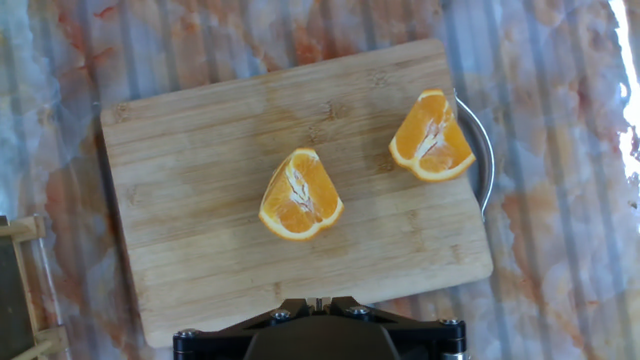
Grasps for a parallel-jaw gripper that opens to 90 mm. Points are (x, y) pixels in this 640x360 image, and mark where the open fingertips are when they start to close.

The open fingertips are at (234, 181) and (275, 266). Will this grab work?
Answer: No

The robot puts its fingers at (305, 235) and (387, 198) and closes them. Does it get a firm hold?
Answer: No

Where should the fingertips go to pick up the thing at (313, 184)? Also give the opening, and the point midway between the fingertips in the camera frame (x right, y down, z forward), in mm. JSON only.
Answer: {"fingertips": [[260, 187], [350, 210]], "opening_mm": 86, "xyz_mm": [-17, 11, 420]}

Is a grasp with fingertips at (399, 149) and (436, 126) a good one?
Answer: No

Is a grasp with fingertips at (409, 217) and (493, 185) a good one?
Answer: No

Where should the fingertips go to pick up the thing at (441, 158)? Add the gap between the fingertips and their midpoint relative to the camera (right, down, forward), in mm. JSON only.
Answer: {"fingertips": [[408, 97], [443, 187]], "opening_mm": 90, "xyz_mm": [94, -41, 418]}

